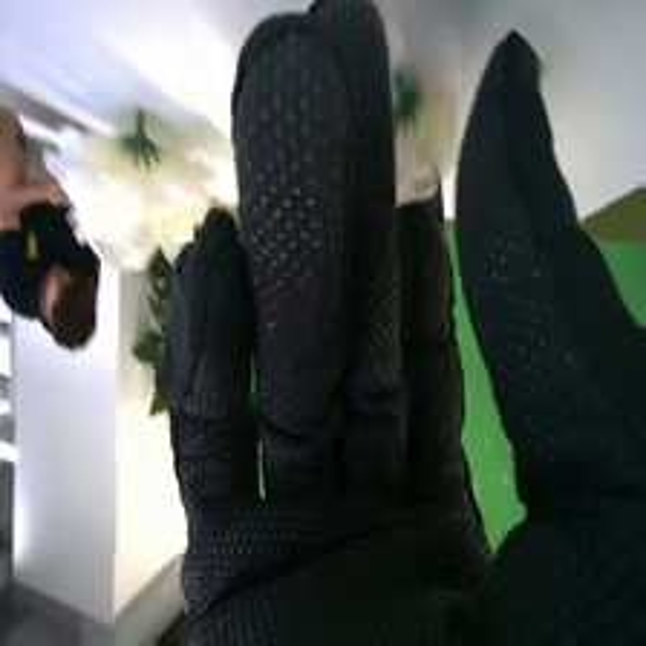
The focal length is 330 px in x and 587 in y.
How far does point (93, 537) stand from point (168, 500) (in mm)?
634

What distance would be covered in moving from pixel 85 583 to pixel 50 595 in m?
0.335

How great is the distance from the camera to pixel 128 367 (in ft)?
8.807

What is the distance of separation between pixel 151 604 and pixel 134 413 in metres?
1.073

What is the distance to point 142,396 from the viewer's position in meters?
2.818

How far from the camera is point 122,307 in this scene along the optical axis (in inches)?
102.69

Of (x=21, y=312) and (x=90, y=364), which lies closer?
(x=21, y=312)

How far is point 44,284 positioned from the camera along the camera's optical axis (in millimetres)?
1690

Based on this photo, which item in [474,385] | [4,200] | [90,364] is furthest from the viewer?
[90,364]

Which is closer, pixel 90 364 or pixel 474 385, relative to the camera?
pixel 474 385

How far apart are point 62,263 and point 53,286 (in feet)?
0.325

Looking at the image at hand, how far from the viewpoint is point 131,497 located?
2778 mm

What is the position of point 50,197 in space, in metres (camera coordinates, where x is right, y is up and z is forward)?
(-1.415, 0.357, 1.656)

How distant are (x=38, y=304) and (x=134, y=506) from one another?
1.474 m

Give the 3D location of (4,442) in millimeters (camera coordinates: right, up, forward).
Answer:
(-2827, -601, 2845)

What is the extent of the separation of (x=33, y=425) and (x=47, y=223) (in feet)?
5.376

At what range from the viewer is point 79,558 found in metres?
2.685

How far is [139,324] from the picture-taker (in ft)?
9.034

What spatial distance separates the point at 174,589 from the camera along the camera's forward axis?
3.286 metres

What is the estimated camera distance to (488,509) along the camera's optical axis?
108.9 centimetres

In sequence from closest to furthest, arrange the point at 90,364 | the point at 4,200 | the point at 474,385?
the point at 474,385 → the point at 4,200 → the point at 90,364

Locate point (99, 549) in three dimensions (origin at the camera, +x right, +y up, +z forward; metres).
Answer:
(-1.871, -1.060, 2.664)
